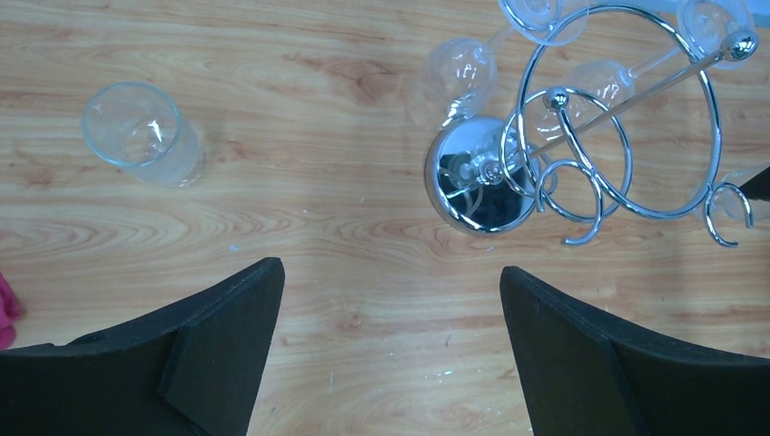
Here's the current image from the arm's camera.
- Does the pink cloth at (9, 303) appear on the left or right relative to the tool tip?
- left
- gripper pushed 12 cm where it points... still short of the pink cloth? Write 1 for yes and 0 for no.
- 0
